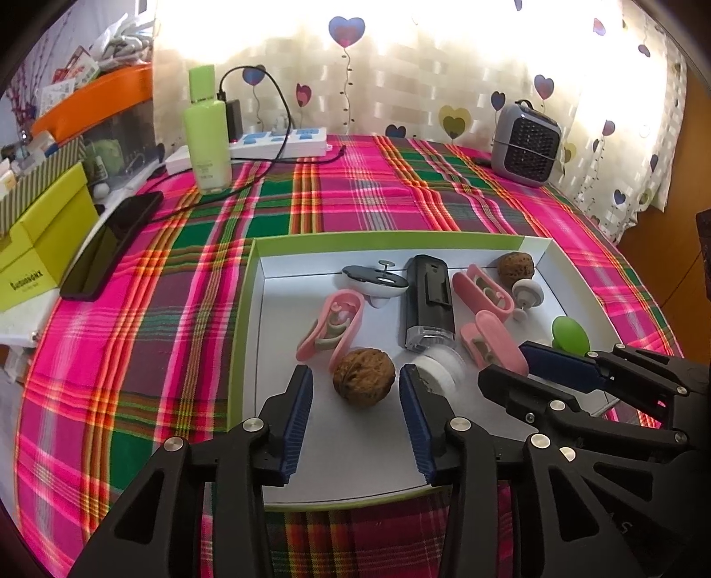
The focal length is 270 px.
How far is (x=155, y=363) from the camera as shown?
0.444 feet

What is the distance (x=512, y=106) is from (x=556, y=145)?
0.098 m

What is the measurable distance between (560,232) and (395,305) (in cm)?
27.4

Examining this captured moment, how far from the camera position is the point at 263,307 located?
167 millimetres

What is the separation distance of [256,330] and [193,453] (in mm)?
92

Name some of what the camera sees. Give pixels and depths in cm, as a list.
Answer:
- brown wrinkled walnut (363, 376): 11.9 cm
- plaid-covered bench (356, 191): 27.3 cm

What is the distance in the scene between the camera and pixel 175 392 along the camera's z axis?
127 millimetres

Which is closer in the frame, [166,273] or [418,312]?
[418,312]

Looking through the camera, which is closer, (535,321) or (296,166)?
(535,321)

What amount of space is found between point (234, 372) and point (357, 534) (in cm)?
9.2

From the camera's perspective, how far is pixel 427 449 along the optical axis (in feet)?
0.234

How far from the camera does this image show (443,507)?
9.9cm

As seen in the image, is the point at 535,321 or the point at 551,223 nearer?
the point at 535,321

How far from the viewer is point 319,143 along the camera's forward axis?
329 mm

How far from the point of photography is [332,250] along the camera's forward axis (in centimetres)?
17.2

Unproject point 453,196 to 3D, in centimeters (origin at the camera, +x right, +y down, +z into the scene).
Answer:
(11.2, -12.1, 28.0)

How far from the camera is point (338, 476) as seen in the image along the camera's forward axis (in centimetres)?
10.8

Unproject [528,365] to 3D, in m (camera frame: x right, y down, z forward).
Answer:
(0.100, 0.036, 0.132)
